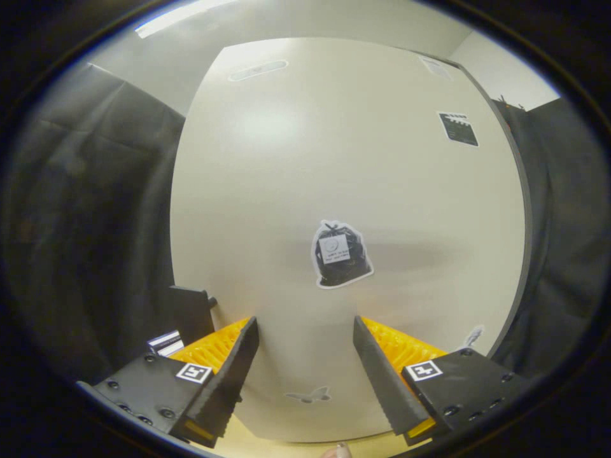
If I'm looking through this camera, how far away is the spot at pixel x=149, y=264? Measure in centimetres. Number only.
48.8
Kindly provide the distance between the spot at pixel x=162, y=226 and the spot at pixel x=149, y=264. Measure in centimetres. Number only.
15.0
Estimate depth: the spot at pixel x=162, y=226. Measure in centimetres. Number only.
55.9
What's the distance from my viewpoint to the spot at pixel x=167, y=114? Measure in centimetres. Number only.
48.1
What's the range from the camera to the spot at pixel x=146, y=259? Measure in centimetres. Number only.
47.7
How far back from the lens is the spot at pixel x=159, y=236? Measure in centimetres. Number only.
54.4
